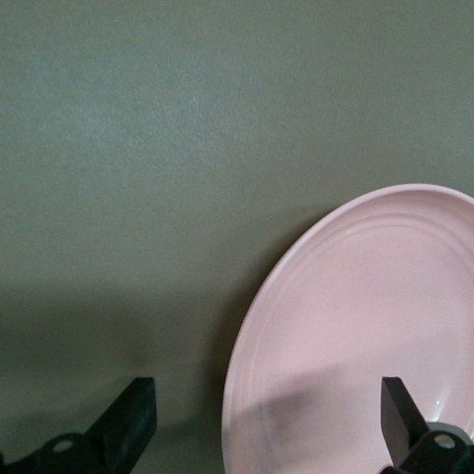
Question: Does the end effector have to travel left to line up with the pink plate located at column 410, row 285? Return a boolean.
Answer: False

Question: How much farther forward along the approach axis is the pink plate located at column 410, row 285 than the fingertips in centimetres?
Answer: 5.2 cm in the pointing direction.

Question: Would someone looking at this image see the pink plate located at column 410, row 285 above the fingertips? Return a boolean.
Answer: True.

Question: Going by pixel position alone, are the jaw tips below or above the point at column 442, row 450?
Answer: In the photo, the jaw tips are above the point at column 442, row 450.

